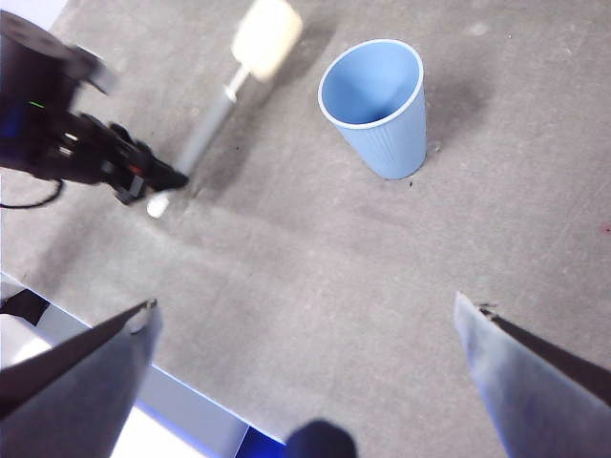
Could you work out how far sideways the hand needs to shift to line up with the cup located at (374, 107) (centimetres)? 5.8 cm right, roughly.
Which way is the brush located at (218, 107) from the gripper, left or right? The answer is left.
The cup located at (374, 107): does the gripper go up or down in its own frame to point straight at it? Shift up.
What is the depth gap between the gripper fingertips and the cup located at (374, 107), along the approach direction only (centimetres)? I'd say 29.7 cm.
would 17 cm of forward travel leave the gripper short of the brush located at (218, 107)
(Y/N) Y
